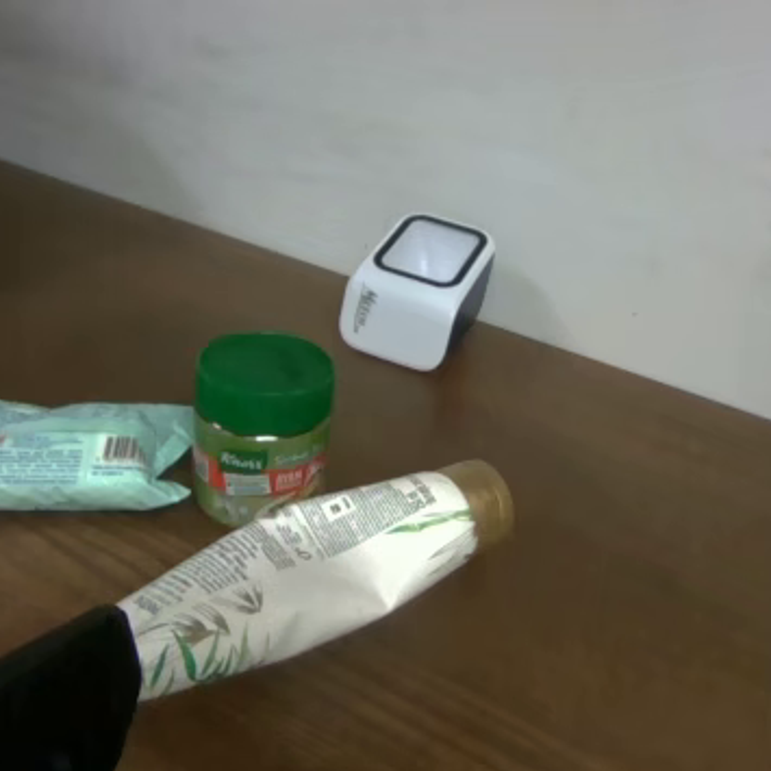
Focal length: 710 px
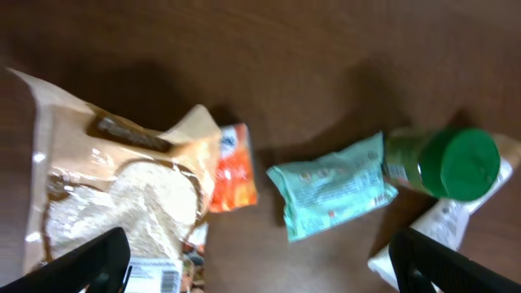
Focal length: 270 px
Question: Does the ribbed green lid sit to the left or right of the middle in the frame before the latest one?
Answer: left

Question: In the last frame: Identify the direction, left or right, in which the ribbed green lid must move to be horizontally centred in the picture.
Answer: left

